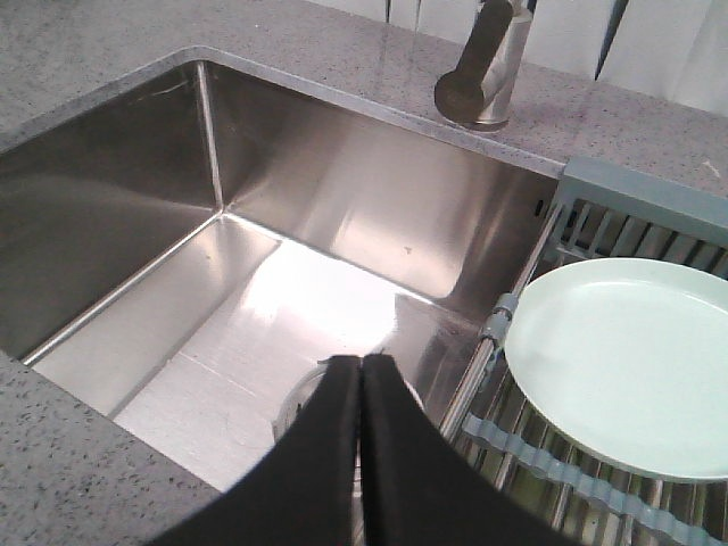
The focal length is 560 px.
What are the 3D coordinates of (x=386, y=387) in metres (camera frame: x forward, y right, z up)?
(0.099, 0.004, -0.024)

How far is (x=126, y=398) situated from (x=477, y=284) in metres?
0.342

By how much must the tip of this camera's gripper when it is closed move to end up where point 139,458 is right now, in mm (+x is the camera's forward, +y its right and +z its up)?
(119, -95, -57)

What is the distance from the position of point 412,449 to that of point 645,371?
13.41 inches

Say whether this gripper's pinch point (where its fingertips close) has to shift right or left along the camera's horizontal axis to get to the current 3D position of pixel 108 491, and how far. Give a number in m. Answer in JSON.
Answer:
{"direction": "left", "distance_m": 0.104}

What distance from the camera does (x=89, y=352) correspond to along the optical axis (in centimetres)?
53.3

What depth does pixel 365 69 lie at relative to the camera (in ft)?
1.825

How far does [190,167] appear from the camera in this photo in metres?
0.623

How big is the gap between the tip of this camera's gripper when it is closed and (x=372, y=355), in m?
0.009

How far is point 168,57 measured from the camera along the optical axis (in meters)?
0.547

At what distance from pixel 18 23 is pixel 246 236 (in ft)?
1.039

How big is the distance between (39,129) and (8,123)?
0.021 meters

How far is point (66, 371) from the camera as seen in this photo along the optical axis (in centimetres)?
51.7

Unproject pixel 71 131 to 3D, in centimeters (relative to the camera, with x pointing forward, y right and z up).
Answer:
(47.8, -24.7, 10.3)

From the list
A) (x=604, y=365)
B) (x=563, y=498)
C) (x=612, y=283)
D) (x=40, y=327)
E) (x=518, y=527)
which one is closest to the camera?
(x=518, y=527)

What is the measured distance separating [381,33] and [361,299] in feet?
0.966

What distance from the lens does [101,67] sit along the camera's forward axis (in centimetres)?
52.0

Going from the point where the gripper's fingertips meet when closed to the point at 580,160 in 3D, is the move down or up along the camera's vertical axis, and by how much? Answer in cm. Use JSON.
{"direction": "up", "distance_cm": 10.4}

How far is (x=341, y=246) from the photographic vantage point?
627 millimetres

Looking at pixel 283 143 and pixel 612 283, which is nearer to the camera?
pixel 612 283

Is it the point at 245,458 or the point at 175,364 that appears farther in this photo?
the point at 175,364

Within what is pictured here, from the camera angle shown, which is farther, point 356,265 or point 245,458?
point 356,265

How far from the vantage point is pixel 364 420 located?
0.093 meters

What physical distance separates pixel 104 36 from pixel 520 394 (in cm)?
51.7

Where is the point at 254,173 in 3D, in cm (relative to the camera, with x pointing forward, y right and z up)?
(63.0, -12.4, 9.0)

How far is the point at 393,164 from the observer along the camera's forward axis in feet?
1.736

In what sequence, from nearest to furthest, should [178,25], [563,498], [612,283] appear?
[563,498] → [612,283] → [178,25]
